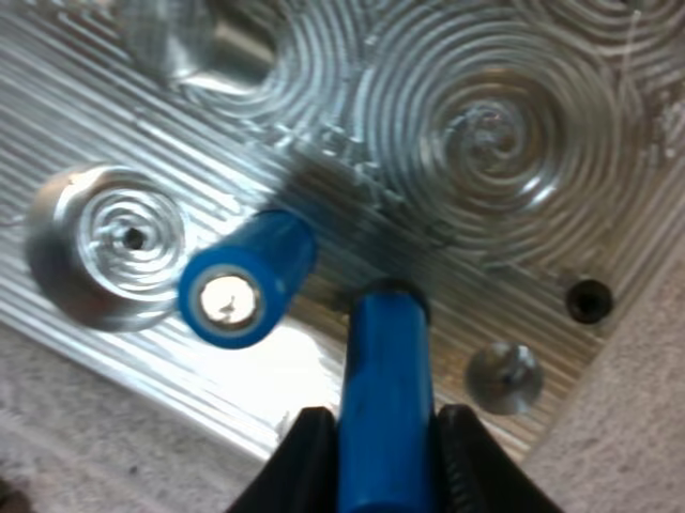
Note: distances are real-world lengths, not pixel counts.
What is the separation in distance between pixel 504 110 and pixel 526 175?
15 millimetres

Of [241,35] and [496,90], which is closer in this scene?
[241,35]

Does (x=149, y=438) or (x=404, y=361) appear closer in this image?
(x=404, y=361)

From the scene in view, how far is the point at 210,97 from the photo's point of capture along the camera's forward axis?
0.478 ft

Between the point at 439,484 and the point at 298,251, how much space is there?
5.8 cm

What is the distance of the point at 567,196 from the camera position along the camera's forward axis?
14.6 centimetres

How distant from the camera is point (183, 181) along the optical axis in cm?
15.0

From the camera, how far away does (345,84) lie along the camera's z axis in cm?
14.3

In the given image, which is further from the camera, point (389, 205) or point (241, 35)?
point (389, 205)

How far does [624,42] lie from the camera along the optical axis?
0.14 m

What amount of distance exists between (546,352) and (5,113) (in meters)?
0.14

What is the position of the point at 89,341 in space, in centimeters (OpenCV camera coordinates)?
(-6.4, 1.8, 16.1)

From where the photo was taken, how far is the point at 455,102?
0.14 metres

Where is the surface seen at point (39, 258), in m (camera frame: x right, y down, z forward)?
(-0.075, -0.002, 0.157)

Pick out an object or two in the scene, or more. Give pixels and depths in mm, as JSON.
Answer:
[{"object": "blue cylinder", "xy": [386, 384], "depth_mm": 111}, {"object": "raised round boss", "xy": [112, 245], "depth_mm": 157}]

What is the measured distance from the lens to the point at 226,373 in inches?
6.32

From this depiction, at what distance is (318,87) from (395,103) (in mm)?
17

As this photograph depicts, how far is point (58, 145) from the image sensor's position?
0.15 meters
